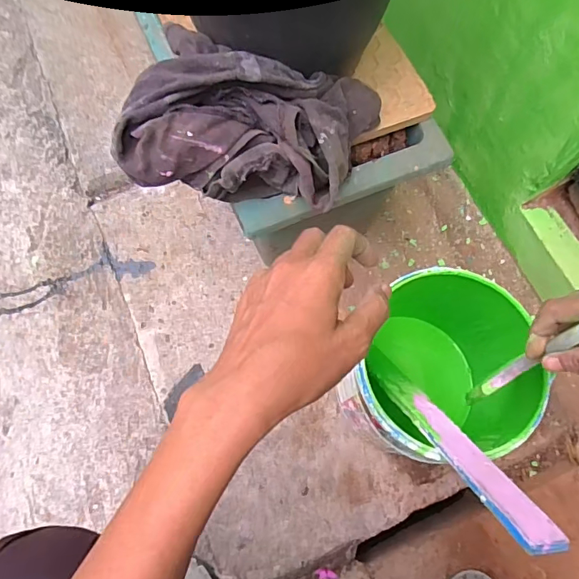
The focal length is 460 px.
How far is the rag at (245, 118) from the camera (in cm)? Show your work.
Edge pixels: (124, 101), (350, 168)
Real size ≈ 20.0 cm
Size in the image = √((350 − 124)² + (168 − 101)²) = 236 px
Distance = focal length × real size ÷ size in the image = 460 × 20.0 ÷ 236 = 39.0 cm
